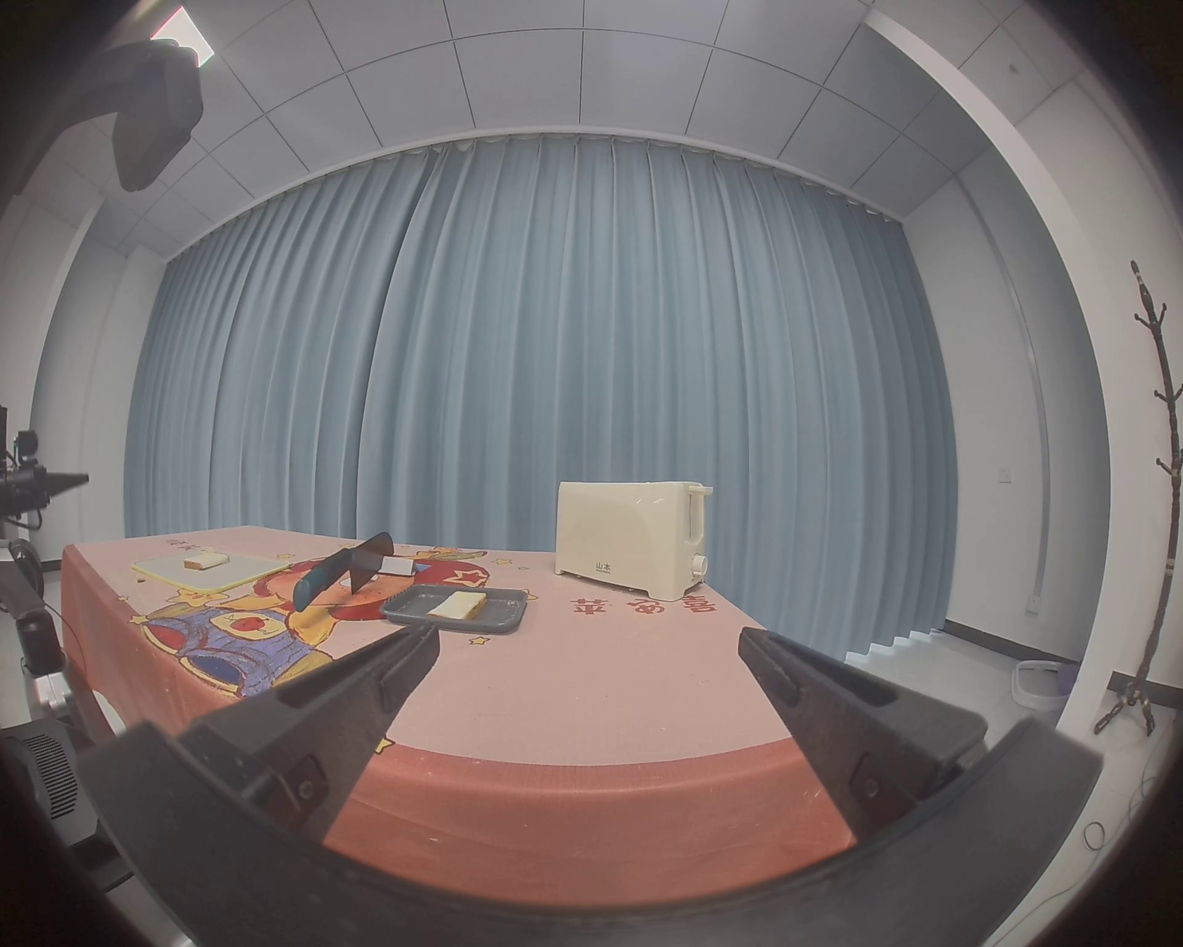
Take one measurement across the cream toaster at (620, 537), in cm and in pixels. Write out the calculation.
True size: about 23.7 cm
Endpoints: (556, 534), (704, 542)
Size in the image = sqrt((704 - 556)^2 + (542 - 534)^2) = 148 px
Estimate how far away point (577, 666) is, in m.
0.249
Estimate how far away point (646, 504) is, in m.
0.436
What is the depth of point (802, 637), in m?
1.243
